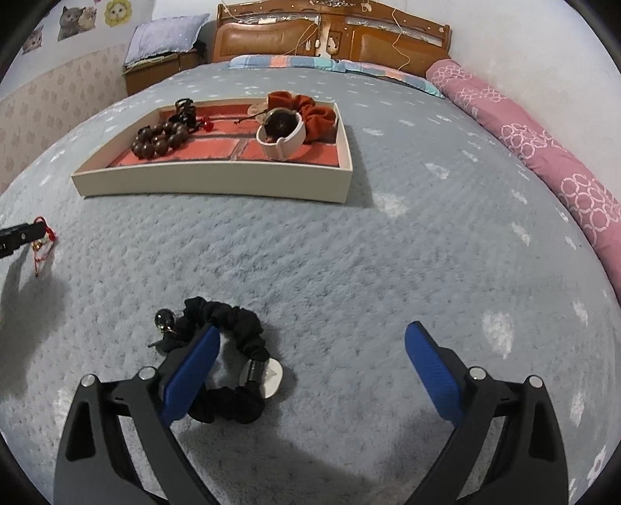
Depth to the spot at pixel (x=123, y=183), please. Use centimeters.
18.3 cm.
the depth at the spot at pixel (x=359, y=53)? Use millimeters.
I'd say 1202 mm.
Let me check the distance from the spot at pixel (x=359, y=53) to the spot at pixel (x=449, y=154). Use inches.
About 59.4 in.
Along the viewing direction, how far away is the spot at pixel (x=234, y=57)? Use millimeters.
The spot at pixel (x=234, y=57) sits about 1230 mm away.
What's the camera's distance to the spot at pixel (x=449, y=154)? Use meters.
Depth: 0.339 m.
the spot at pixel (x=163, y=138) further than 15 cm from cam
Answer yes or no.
Yes.
